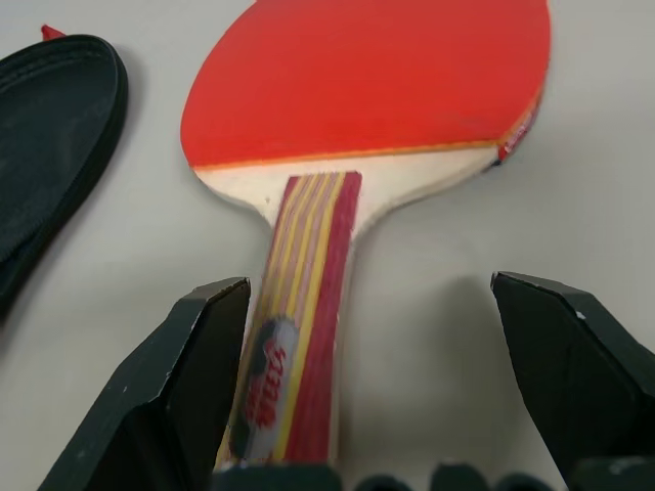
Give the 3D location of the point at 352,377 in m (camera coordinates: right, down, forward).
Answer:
(0.008, 0.034, 0.104)

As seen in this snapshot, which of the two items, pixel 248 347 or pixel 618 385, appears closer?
pixel 618 385

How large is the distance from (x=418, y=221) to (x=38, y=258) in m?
0.15

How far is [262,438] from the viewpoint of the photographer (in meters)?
0.09

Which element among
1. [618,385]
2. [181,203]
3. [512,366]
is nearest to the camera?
[618,385]

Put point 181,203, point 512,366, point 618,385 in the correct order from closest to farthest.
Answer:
point 618,385 < point 512,366 < point 181,203

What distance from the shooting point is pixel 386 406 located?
99 mm

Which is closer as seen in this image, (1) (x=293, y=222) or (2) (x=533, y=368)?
(2) (x=533, y=368)

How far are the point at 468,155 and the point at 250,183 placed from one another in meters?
0.07

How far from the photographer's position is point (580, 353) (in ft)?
0.22

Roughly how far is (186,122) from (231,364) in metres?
0.11

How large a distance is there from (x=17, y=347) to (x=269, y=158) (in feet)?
0.37

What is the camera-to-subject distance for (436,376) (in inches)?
3.89

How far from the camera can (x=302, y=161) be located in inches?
5.26

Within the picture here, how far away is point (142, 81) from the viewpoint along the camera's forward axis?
0.670ft

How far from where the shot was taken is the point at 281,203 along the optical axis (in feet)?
0.40

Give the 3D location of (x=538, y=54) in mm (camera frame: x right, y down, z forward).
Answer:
(71, -62, 131)

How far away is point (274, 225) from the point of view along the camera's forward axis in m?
0.12

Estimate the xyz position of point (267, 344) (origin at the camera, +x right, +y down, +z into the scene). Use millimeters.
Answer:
(-13, 23, 96)

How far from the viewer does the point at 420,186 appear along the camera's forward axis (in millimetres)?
119

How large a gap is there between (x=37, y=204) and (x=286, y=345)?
0.14 m

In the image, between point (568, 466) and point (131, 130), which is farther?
point (131, 130)
